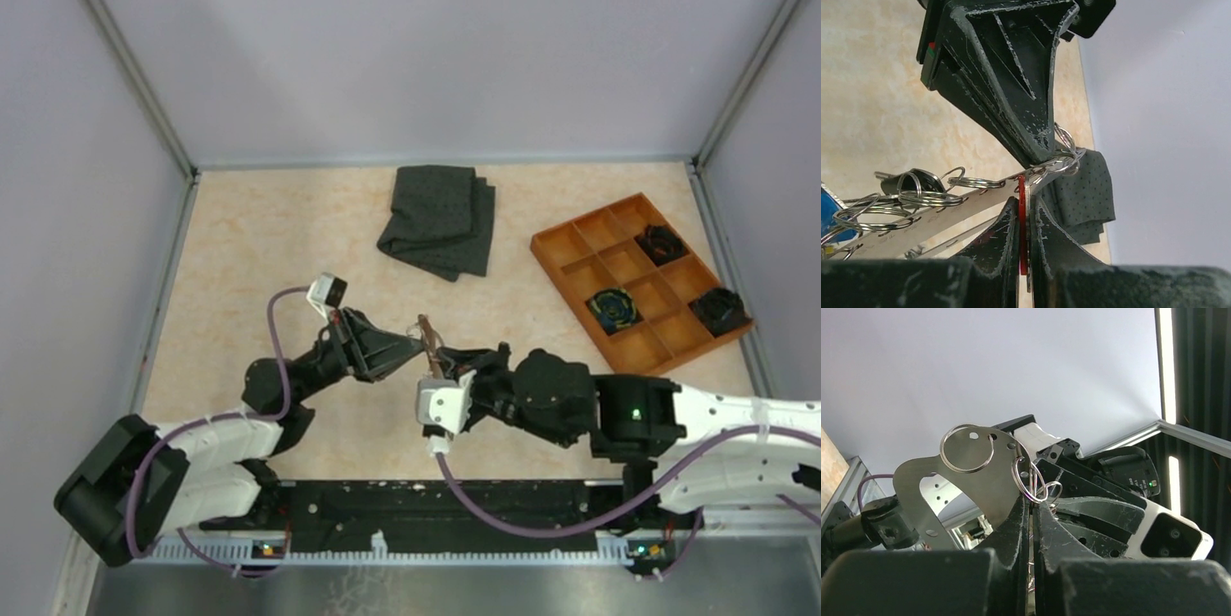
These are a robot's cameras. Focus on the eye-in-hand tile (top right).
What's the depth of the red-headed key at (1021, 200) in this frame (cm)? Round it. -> roughly 13 cm
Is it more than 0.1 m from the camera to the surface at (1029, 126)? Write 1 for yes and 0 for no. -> 1
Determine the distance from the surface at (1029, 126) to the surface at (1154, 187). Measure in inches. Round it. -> roughly 26 in
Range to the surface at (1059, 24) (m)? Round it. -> roughly 0.18 m
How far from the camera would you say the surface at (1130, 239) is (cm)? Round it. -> roughly 76 cm
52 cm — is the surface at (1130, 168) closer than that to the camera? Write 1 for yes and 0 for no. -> 0
